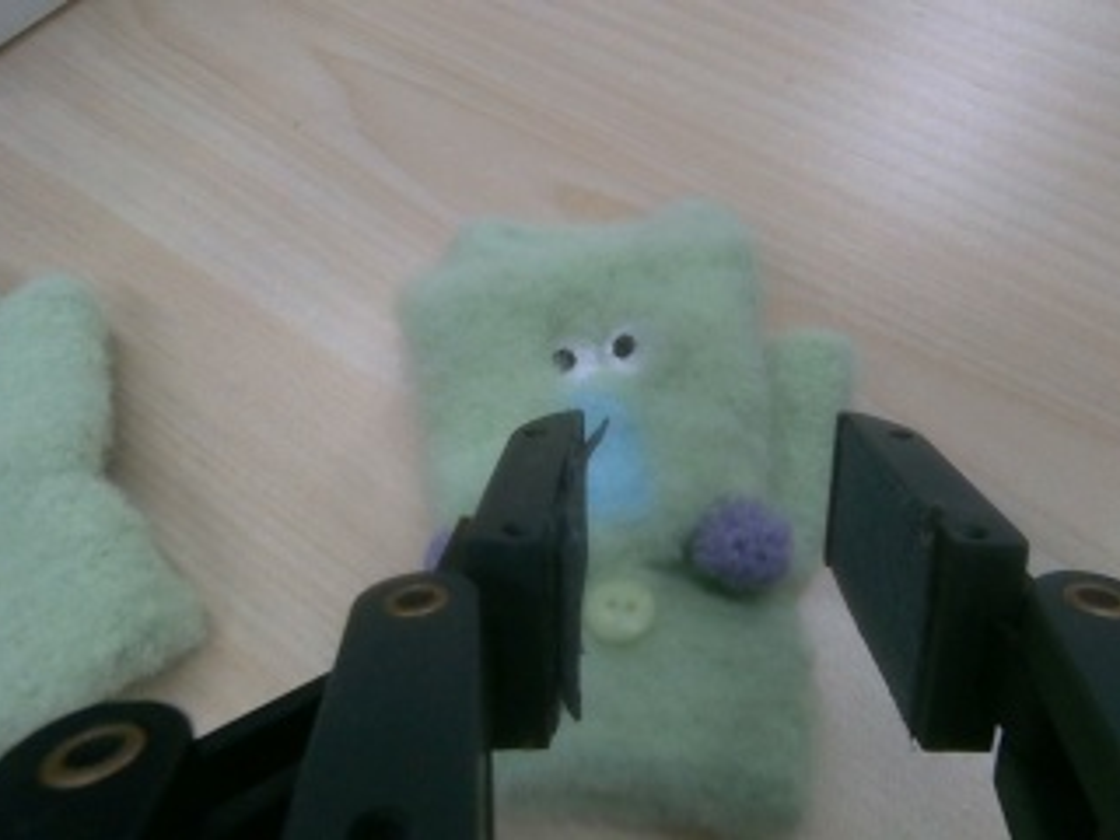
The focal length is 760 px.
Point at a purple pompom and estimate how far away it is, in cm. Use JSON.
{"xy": [740, 540], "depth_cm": 12.2}
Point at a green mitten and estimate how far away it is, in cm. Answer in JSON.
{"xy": [50, 610], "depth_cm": 12.0}
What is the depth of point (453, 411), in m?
0.14
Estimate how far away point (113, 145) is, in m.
0.19
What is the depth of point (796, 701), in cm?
11.8
